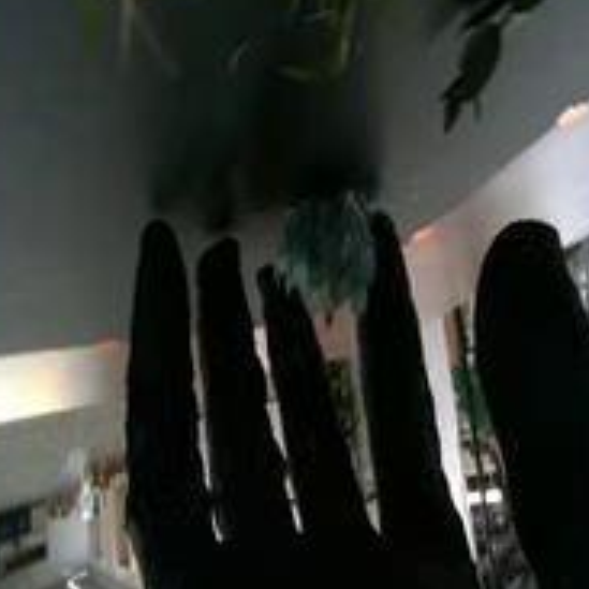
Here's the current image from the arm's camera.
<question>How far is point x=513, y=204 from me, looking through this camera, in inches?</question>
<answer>9.0 inches from the camera.</answer>
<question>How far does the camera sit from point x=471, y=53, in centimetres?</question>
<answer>Its depth is about 11.0 centimetres.</answer>
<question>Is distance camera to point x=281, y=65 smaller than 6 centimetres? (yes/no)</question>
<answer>no</answer>
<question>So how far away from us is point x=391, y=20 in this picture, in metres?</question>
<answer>It's about 0.097 metres away.</answer>
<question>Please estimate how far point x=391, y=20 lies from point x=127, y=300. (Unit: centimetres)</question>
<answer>Estimated: 15.1 centimetres.</answer>
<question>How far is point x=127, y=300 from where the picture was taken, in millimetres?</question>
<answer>The camera is 191 millimetres from point x=127, y=300.</answer>
